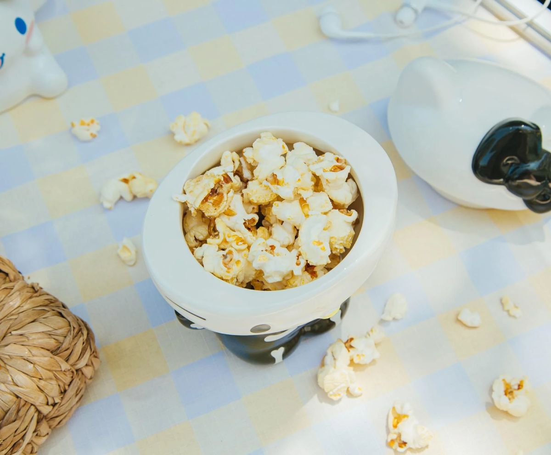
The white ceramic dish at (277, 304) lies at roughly 41.8 cm from the camera.
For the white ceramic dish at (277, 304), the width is 12.9 cm.
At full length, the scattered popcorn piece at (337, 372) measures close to 3.2 cm.
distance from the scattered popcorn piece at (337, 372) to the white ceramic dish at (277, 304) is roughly 10.4 cm
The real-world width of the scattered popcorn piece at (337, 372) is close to 2.1 cm.
